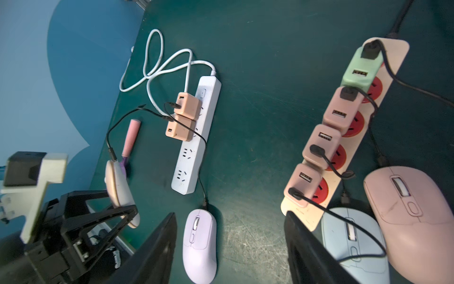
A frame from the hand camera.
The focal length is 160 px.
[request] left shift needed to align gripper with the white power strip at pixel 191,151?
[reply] yes
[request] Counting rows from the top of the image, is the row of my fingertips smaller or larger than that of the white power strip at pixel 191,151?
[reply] larger
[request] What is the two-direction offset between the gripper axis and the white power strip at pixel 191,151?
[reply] 77mm left, 84mm down
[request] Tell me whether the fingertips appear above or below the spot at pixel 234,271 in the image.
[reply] above
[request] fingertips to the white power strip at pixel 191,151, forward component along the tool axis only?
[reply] 209mm
